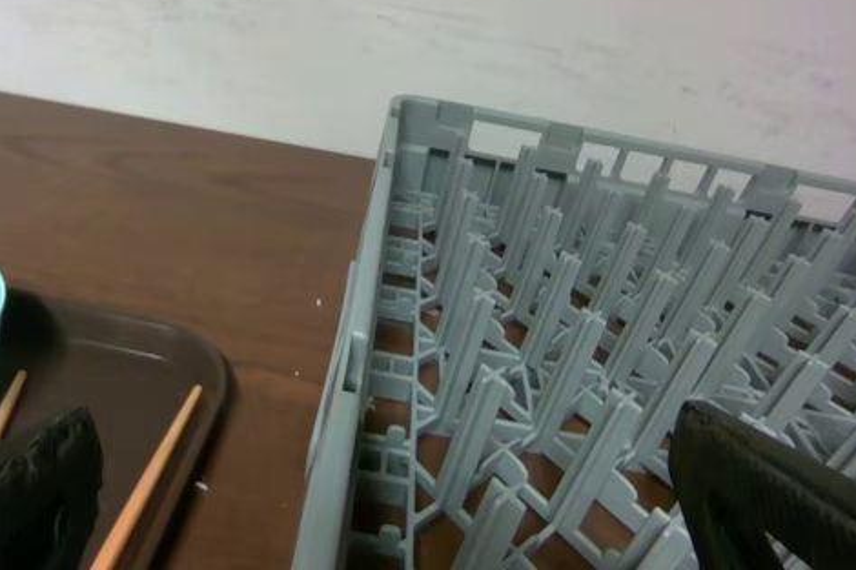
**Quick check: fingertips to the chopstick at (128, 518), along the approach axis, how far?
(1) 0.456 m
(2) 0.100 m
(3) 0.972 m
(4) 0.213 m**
(2) 0.100 m

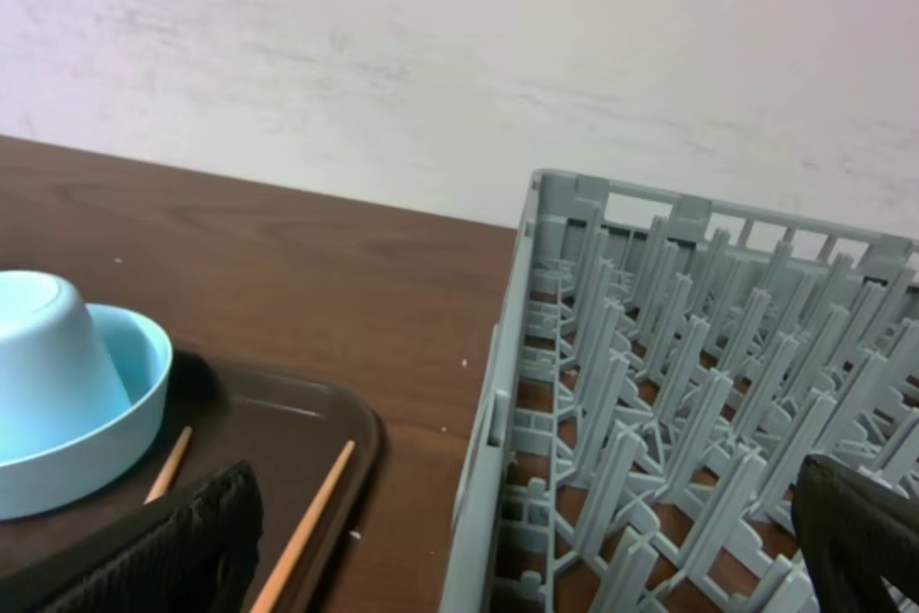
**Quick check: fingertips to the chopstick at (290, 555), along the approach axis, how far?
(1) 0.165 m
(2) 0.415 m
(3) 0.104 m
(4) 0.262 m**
(3) 0.104 m

